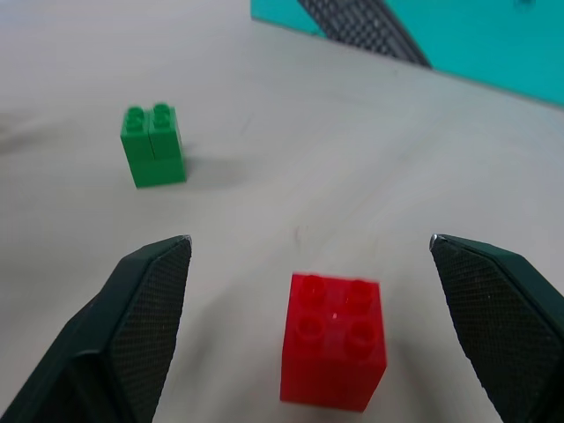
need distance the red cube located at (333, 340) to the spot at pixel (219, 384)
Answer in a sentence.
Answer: A string stretched from the red cube located at (333, 340) to the spot at pixel (219, 384) would measure 4.6 centimetres.
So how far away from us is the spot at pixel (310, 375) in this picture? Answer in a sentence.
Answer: The camera sees the spot at pixel (310, 375) at a depth of 10.1 centimetres.
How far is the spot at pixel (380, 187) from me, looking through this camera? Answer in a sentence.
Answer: The spot at pixel (380, 187) lies at roughly 21.0 centimetres from the camera.
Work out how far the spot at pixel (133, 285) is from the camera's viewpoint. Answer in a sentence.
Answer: The depth of the spot at pixel (133, 285) is 6.7 centimetres.
